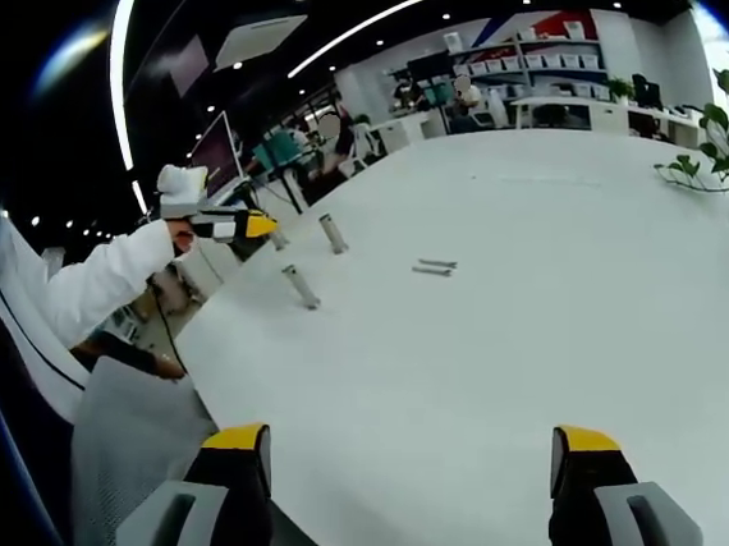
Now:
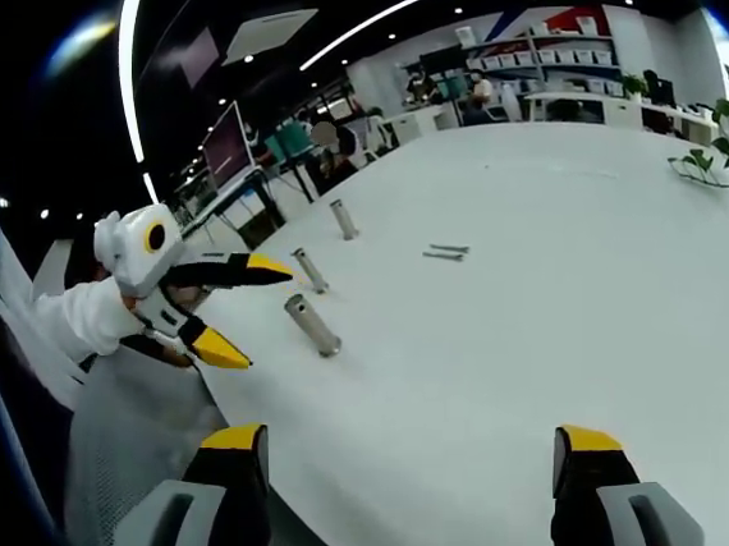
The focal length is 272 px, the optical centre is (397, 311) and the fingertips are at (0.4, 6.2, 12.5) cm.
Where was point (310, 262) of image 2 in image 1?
[300, 279]
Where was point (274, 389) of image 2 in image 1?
[267, 400]
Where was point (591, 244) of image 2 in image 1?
[578, 255]
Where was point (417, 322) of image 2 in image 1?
[407, 337]
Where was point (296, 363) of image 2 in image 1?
[288, 375]
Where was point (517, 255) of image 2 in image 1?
[505, 267]
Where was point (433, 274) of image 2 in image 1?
[422, 289]
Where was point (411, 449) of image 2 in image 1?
[403, 457]
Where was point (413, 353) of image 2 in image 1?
[404, 367]
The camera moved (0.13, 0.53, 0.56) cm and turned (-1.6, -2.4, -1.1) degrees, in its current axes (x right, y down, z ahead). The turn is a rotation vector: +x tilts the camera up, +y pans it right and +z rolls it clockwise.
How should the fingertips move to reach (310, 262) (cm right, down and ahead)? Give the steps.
In image 1: (300, 279)
Lens distortion: small
With the camera's turn undone = (300, 279) rotated by (1.6, 2.4, 1.1) degrees = (313, 270)
Disparity in y = 270 - 262 = 8 px, too small to triangulate
Estimated depth: about 30.5 cm
Right of the camera: about -10.2 cm
Down from the camera: about -5.7 cm
From the fingertips = (right, down, depth) - fingertips = (-10.2, -5.7, 30.5) - (0.4, 6.2, 12.5) = (-10.6, -11.9, 18.0) cm
If I closed now, would that point be between the fingertips? no
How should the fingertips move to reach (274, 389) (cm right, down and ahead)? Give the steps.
In image 1: (267, 400)
Lens distortion: too large to triangulate
Estimated depth: about 24.2 cm
Right of the camera: about -12.2 cm
Down from the camera: about 7.8 cm
From the fingertips = (right, down, depth) - fingertips = (-12.2, 7.8, 24.2) - (0.4, 6.2, 12.5) = (-12.6, 1.6, 11.7) cm
If I closed now, would that point be between the fingertips? no
